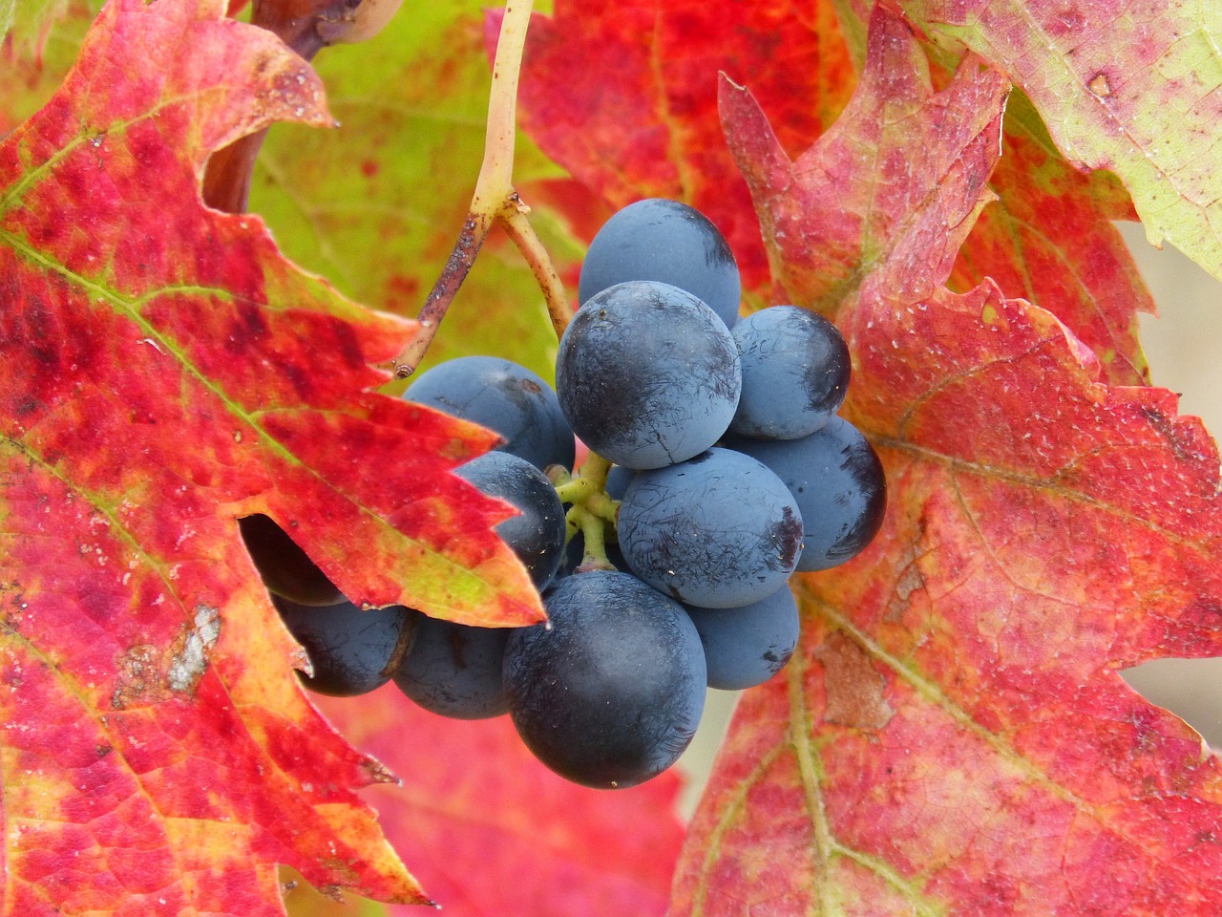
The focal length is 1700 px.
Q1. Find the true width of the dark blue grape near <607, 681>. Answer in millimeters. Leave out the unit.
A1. 14

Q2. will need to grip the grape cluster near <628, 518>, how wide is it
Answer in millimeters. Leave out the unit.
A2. 38

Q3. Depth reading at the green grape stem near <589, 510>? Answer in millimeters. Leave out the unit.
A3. 129

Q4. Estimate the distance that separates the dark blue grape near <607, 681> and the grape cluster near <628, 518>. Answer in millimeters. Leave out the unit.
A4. 13

